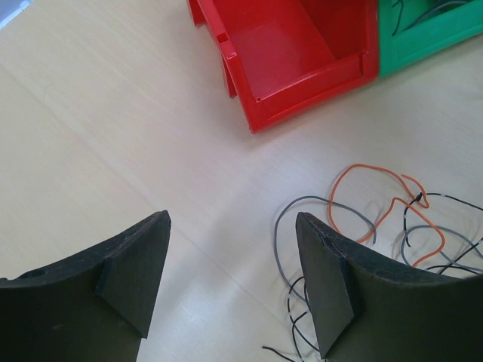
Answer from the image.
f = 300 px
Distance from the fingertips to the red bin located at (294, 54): 21 cm.
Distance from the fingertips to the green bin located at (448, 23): 24 cm.
